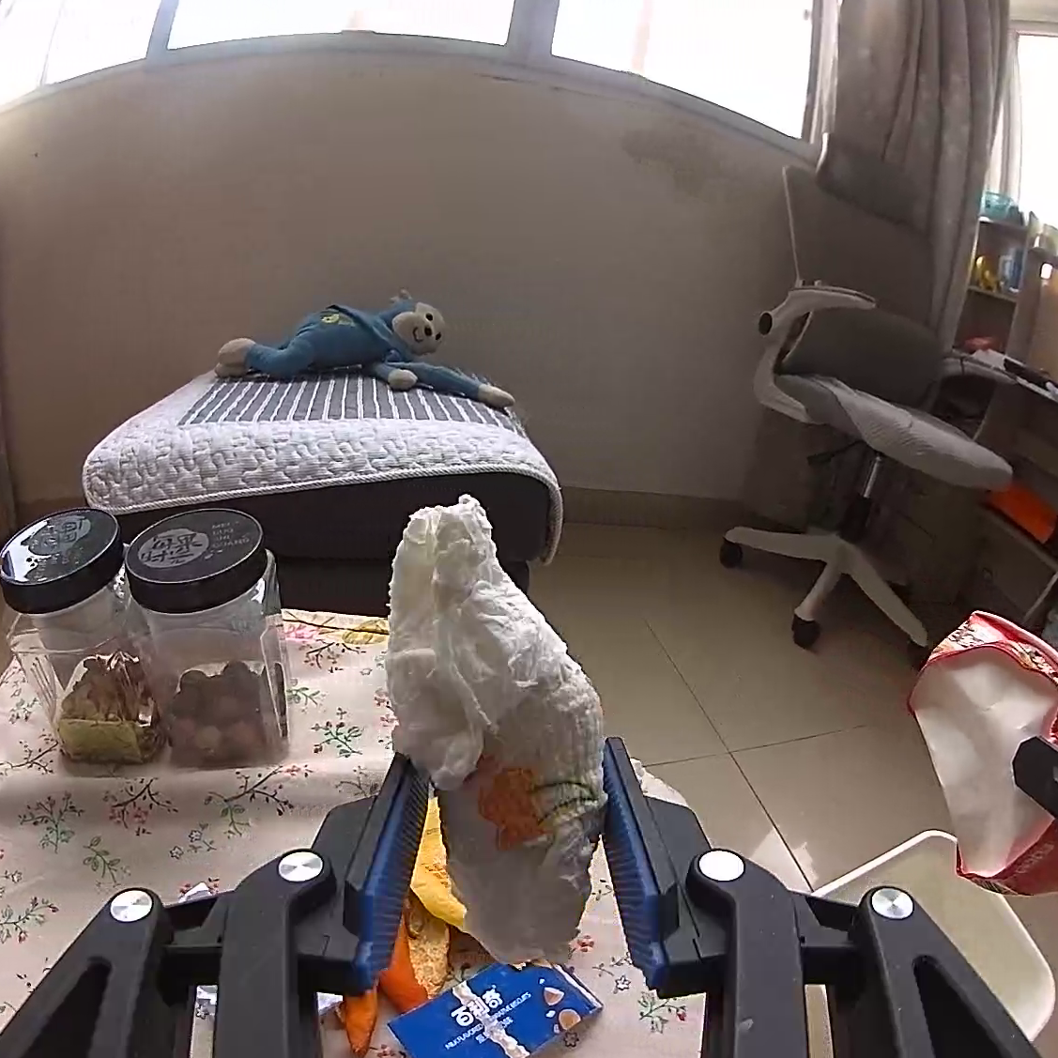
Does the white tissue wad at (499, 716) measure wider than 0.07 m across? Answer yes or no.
no
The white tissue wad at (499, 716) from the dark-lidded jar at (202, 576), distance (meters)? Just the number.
0.257
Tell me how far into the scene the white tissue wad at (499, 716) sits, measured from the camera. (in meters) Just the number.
0.099
